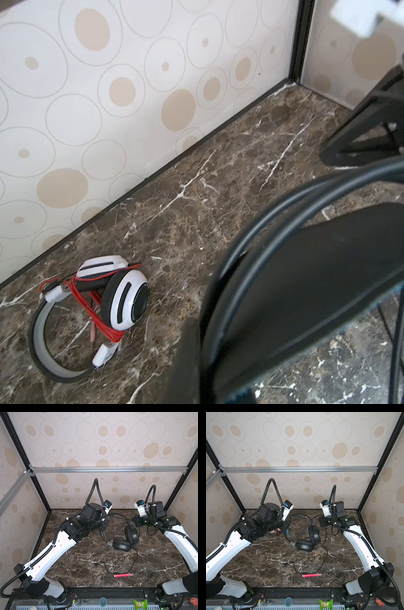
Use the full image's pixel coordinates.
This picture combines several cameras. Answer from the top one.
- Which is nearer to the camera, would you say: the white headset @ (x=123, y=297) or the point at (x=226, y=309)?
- The closer one is the point at (x=226, y=309).
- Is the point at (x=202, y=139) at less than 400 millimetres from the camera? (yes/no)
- No
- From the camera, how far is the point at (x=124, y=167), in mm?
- I'd estimate 602 millimetres.
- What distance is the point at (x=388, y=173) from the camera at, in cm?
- Roughly 7.2 centimetres.
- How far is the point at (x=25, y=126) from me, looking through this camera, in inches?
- 16.6 inches, roughly.
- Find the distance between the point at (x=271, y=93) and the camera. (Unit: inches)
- Close to 28.7 inches.
